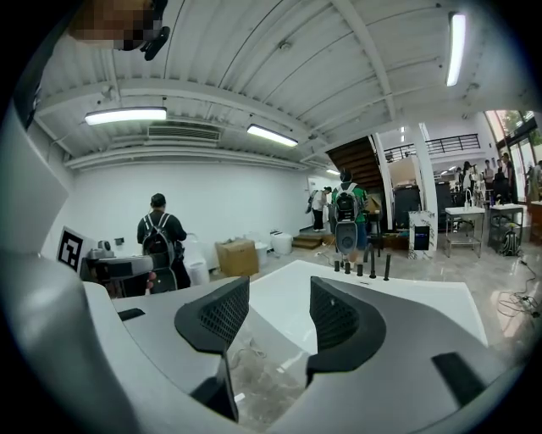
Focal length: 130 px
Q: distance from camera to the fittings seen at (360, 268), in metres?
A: approximately 0.841 m
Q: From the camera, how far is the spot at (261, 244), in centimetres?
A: approximately 296.4 cm
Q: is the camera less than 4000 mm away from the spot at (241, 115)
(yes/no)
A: yes
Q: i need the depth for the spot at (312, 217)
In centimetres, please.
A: approximately 515.1 cm
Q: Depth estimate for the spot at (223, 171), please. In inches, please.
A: approximately 115.6 in
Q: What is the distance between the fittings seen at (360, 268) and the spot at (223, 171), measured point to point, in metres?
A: approximately 3.220 m
